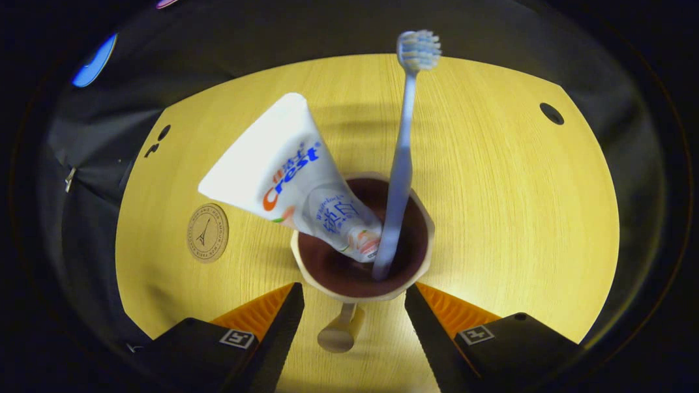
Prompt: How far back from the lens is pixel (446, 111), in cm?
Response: 22.8 cm

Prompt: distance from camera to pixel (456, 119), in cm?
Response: 22.2 cm

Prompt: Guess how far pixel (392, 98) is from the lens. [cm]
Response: 24.8 cm

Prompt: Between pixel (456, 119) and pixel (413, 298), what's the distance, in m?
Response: 0.231 m

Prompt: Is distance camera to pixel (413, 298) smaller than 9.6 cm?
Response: nope

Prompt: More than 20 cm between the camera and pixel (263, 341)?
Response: nope

